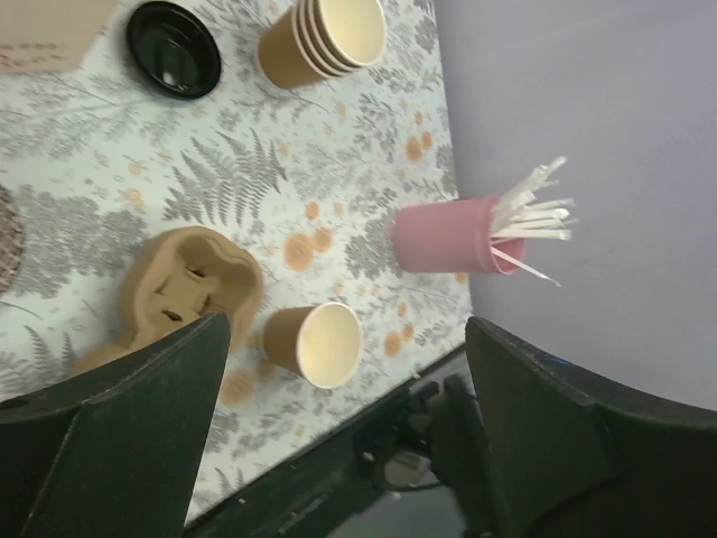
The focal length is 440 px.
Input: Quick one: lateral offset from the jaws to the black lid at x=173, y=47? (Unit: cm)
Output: left 17.0 centimeters
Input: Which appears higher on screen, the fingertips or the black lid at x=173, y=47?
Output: the black lid at x=173, y=47
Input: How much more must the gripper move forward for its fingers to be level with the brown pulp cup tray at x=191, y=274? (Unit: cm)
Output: around 17.1 centimeters
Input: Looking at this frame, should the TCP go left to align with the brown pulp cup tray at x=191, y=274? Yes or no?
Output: yes
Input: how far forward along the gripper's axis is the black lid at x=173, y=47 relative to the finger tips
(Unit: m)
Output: around 0.349 meters
